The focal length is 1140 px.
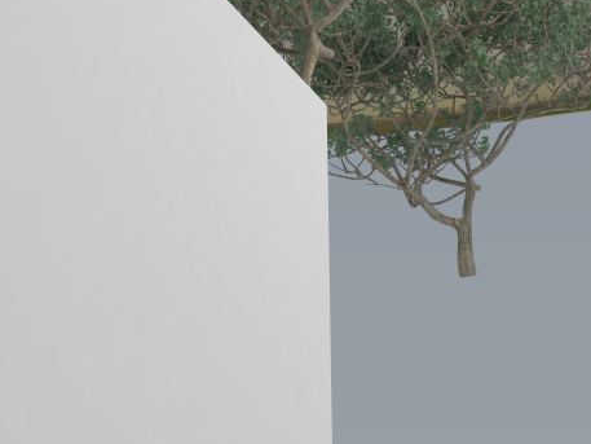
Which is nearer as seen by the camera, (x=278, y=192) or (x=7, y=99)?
(x=7, y=99)

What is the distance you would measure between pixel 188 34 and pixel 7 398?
1.67m

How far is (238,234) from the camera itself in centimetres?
414

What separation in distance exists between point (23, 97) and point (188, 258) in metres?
1.18

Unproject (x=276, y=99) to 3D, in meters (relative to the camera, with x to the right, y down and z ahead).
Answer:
(-0.08, -0.51, 4.81)

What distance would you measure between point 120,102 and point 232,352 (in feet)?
4.12

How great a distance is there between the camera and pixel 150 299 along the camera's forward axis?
319 centimetres

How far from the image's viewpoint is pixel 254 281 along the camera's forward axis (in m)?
4.34

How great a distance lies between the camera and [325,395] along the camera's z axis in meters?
5.60

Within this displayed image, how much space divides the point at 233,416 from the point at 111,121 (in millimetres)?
1404

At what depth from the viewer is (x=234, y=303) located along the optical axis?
13.3 feet

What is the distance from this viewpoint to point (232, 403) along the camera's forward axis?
3966 millimetres

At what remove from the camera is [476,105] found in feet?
49.2

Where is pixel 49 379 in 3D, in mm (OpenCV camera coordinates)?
(-552, 354, 2518)

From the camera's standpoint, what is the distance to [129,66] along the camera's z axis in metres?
3.12

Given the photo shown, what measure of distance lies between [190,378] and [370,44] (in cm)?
1126

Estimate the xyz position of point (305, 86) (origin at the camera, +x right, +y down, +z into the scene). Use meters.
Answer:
(0.04, -0.63, 5.42)

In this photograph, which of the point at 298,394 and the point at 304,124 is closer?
the point at 298,394

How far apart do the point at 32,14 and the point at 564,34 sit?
1118 centimetres

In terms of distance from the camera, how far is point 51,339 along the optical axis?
8.31 ft

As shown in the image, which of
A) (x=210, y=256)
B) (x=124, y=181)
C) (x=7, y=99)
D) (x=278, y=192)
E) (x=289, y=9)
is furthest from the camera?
(x=289, y=9)

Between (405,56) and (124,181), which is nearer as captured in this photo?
(124,181)

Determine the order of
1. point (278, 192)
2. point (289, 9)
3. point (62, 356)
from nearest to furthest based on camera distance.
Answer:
1. point (62, 356)
2. point (278, 192)
3. point (289, 9)
